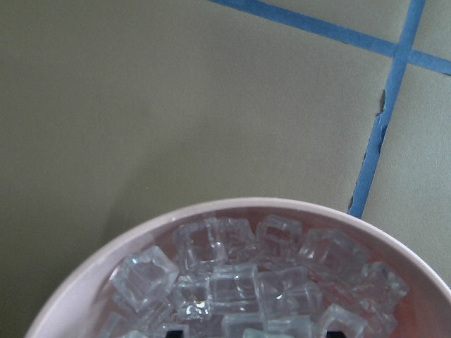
Input: If a tool must reach the blue tape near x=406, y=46 from the side facing the ice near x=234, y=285, is that right or left, from the camera's view?
Output: Left
Input: If y increases upward from the bottom of the image, is the y of the blue tape minus the y of the ice positive or negative?
Output: Positive
Input: In the camera view, does sliding the blue tape toward the ice mean moving it right or left?
Output: Left
